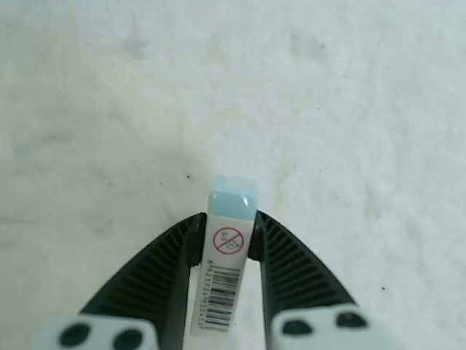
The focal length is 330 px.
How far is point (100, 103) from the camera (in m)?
0.178
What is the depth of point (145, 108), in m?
0.179
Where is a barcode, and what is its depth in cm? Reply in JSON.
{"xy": [226, 278], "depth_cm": 12.9}
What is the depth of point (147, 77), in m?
0.179
